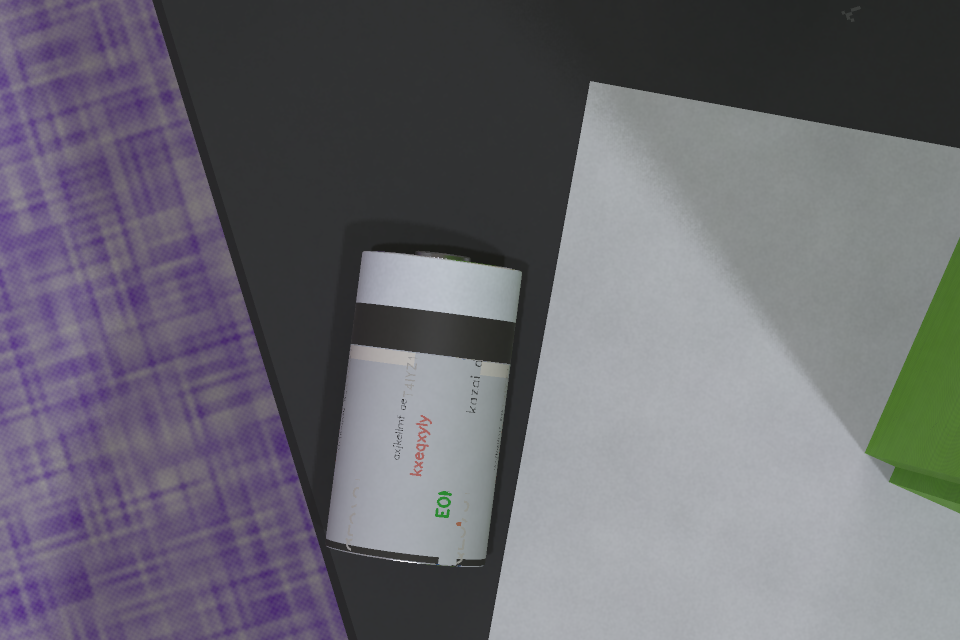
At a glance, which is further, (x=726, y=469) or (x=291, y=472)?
(x=291, y=472)

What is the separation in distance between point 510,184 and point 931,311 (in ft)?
0.301

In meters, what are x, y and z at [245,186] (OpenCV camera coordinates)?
(-0.049, -0.028, 0.593)

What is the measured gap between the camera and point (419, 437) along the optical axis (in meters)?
0.559

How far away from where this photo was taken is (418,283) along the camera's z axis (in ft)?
1.837

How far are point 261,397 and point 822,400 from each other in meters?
0.720

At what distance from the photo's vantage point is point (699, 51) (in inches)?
23.35

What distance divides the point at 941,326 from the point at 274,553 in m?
0.757

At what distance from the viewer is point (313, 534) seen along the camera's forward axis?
1.290 metres

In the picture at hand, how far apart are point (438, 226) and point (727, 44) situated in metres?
0.072

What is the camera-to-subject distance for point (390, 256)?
0.563m

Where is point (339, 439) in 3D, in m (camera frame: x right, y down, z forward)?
(-0.029, 0.024, 0.572)

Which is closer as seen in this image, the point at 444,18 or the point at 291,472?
the point at 444,18

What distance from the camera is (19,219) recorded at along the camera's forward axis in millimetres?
1292

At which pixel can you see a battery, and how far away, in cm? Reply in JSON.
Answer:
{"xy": [423, 408], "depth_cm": 55.9}

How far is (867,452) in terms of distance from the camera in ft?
1.928

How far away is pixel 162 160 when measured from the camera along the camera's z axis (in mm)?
1292
